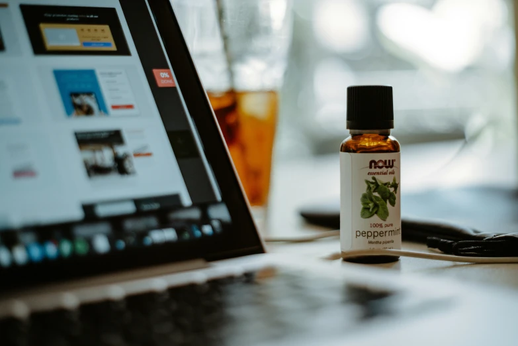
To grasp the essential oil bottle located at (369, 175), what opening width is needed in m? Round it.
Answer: 0.03 meters
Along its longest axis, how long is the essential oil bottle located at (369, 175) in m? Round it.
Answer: 0.09 meters
